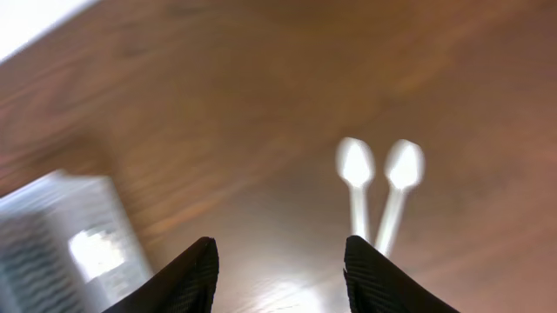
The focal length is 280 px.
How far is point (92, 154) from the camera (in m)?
0.408
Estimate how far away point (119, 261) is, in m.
0.402
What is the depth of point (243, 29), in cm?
39.1
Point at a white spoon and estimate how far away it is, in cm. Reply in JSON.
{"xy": [405, 159], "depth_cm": 37.7}
